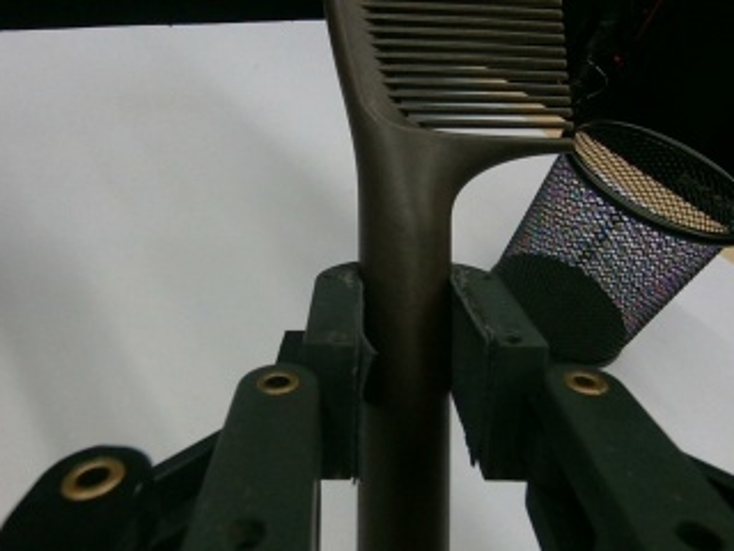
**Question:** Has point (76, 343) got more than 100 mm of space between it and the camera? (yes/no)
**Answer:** Yes

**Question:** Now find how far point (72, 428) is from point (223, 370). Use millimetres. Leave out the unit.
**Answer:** 59

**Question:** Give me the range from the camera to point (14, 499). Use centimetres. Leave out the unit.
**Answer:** 16.3

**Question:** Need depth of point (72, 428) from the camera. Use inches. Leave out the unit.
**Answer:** 7.2

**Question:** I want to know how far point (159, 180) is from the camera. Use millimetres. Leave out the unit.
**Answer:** 290

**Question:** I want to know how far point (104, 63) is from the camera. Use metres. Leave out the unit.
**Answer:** 0.365

